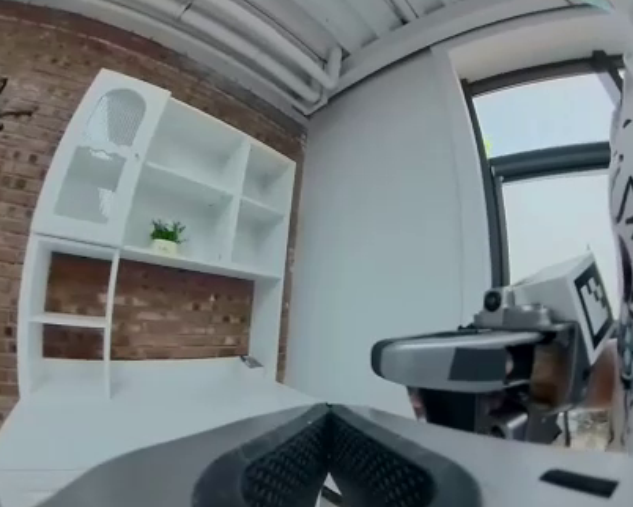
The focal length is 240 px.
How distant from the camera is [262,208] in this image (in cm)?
113.2

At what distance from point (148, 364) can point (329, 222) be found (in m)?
1.217

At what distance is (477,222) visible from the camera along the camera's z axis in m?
0.873

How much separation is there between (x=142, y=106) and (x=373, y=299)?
4.258 ft

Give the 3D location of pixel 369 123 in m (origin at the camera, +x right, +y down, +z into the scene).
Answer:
(0.326, -0.836, 1.432)

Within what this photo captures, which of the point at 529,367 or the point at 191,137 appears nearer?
the point at 529,367

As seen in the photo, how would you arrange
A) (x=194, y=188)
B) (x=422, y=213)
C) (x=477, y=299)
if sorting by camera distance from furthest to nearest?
(x=422, y=213), (x=194, y=188), (x=477, y=299)

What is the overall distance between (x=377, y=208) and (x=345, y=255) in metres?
0.308

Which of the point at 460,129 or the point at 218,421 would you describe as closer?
the point at 218,421

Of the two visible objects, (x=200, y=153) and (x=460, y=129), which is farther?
(x=200, y=153)

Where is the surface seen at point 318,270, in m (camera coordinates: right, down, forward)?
(0.014, 0.099, 1.440)

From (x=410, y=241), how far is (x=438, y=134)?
584 millimetres

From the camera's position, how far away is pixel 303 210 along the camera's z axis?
5.504 feet

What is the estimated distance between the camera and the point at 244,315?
1.295 metres

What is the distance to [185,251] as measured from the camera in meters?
1.043

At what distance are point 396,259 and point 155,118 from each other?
3.863ft

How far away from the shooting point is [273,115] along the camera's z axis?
1.649 m

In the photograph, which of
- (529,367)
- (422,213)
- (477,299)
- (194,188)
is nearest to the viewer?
(529,367)

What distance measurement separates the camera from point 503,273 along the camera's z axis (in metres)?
0.944

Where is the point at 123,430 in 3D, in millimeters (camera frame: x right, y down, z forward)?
(-518, 443, 422)

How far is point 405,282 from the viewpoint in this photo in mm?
1040

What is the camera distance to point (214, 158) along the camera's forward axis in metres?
1.214

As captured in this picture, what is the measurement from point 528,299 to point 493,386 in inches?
3.65
